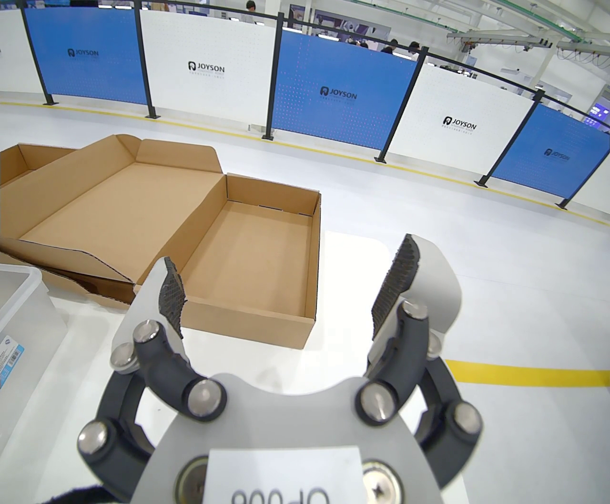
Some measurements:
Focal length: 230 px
Query: What depth does the camera see the spot at pixel (132, 274) at? Tell me briefly.
Result: Approximately 0.27 m.
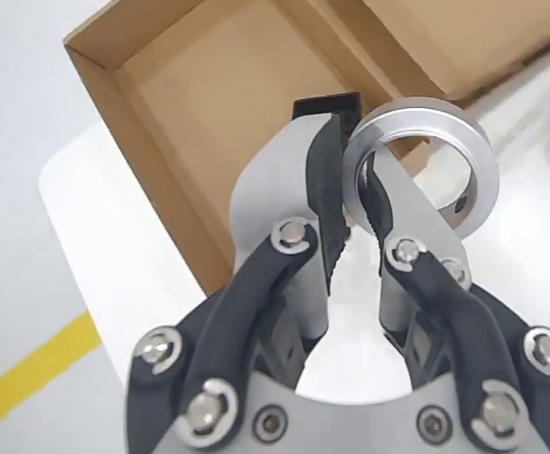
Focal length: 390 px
Query: What depth does the camera see the spot at pixel (263, 418) at? Tell me briefly.
Result: Approximately 0.07 m.
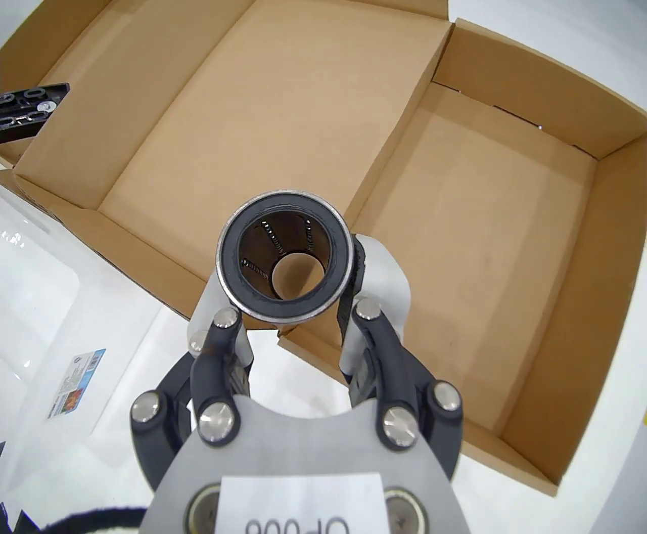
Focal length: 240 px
Query: What depth does the camera see the spot at pixel (234, 155) at? Tell me briefly.
Result: Approximately 0.20 m.
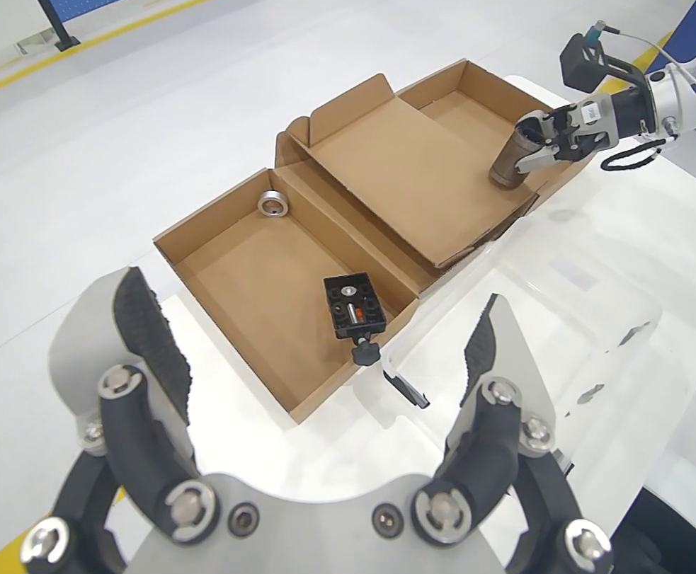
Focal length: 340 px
Query: What depth does the camera see the spot at pixel (40, 294) at? Tell me briefly.
Result: Approximately 1.10 m.
